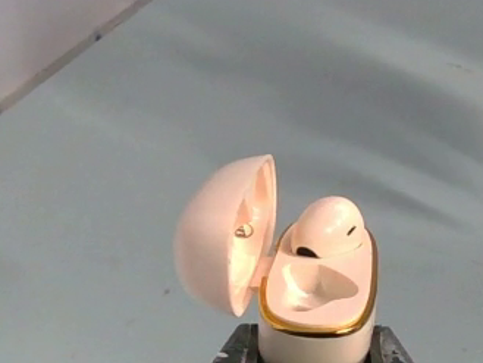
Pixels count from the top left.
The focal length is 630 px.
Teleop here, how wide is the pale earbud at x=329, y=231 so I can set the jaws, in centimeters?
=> 1.6 centimeters
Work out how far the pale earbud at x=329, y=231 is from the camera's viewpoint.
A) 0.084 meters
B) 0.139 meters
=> B
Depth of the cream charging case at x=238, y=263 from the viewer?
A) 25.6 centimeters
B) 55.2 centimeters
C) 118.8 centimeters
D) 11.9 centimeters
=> D
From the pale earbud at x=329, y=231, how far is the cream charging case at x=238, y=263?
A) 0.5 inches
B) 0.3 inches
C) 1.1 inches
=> C
